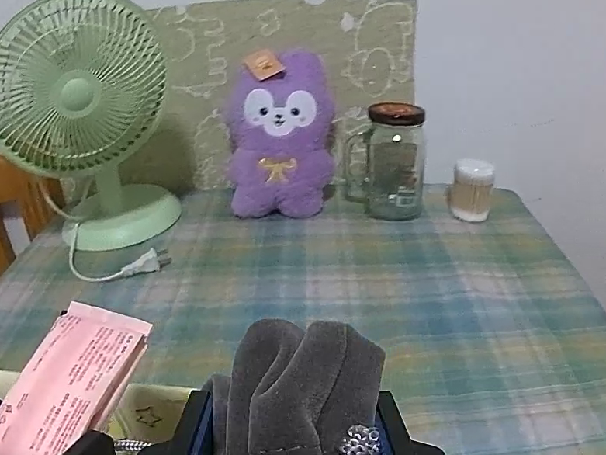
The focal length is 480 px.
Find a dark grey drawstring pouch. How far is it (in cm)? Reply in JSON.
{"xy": [295, 435], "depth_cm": 9.1}
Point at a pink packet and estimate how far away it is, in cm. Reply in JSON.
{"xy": [67, 393], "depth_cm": 13.6}
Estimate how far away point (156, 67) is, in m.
0.464
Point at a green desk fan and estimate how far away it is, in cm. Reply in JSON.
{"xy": [70, 81], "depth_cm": 41.1}
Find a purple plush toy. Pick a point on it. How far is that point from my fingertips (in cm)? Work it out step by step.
Where the fingertips would meet: at (293, 416), depth ≈ 12.9 cm
Purple plush toy: at (282, 116), depth ≈ 56.2 cm
Forward = object depth − fingertip depth = 56.2 − 12.9 = 43.3 cm
Right of the fingertips ≈ -0.9 cm
Down from the fingertips ≈ -24.3 cm
Total distance = √(forward² + right² + down²) = √(43.3² + (-0.9)² + (-24.3)²) = 49.7 cm
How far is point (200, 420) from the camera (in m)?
0.103
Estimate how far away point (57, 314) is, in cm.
46.2
